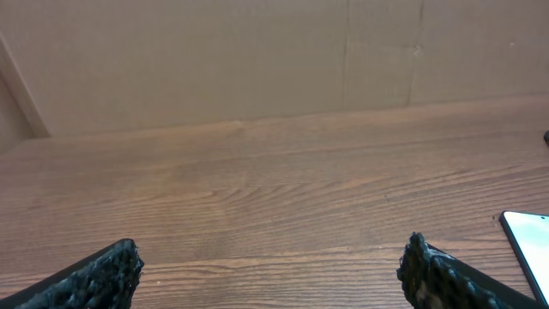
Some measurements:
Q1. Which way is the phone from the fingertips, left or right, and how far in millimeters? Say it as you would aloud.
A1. Two hundred sixty-three millimetres right.

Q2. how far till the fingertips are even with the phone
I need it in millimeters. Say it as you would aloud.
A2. One hundred fifty-seven millimetres.

